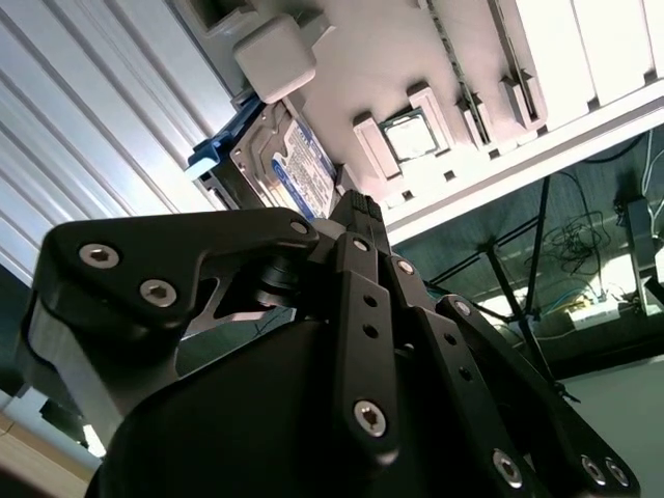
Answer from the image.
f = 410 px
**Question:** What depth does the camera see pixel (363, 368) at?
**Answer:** 7.4 centimeters.

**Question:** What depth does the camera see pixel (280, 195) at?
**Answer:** 22.5 centimeters.

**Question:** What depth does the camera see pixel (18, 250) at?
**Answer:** 43.3 centimeters.

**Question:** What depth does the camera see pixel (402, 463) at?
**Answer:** 6.7 centimeters.

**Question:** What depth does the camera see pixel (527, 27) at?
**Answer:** 29.2 centimeters.

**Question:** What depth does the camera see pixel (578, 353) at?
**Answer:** 163.1 centimeters.

